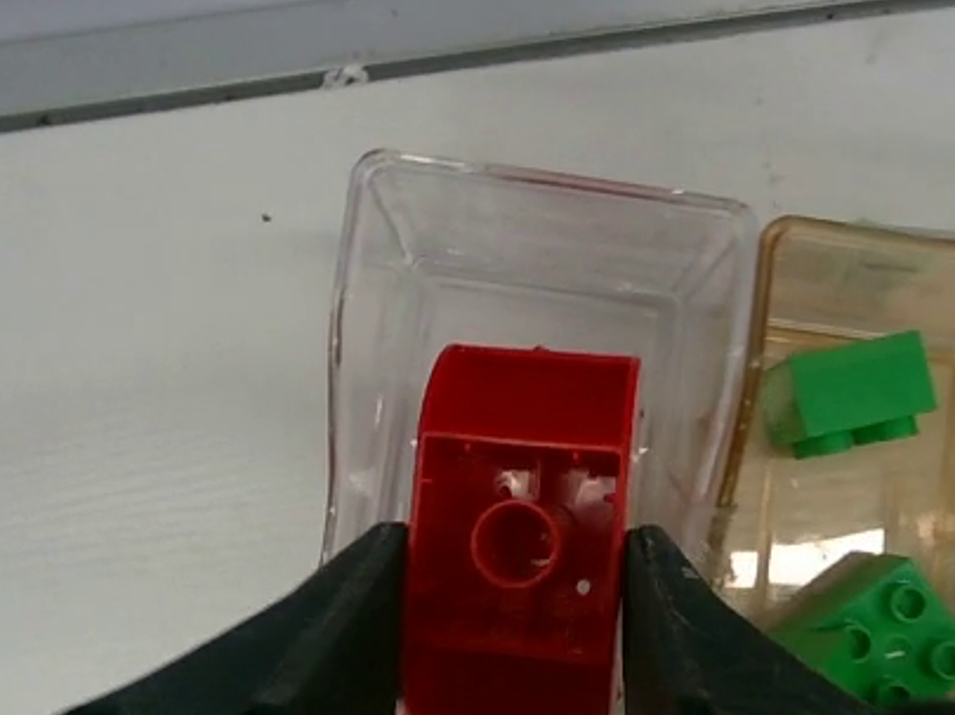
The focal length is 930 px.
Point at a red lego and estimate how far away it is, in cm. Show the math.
Pixel: (527, 428)
Edge pixels: (412, 534), (621, 551)
Span in the image = sqrt((621 - 412)^2 + (551 - 534)^2) = 210 px
Real span: about 3.1 cm
Distance = focal length * real span / span in the image = 930 * 3.1 / 210 = 13.7 cm
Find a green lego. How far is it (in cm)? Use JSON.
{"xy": [828, 402], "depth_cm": 20.7}
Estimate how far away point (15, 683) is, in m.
0.232
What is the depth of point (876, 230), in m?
0.180
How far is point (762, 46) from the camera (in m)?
0.248
